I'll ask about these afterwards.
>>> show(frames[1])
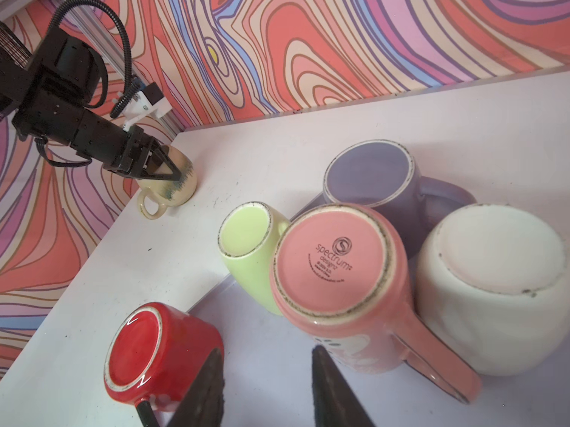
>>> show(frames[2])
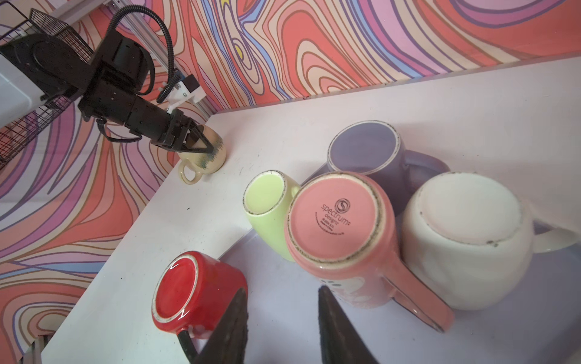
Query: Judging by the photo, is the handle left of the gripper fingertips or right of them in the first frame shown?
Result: left
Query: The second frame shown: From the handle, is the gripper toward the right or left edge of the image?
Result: right
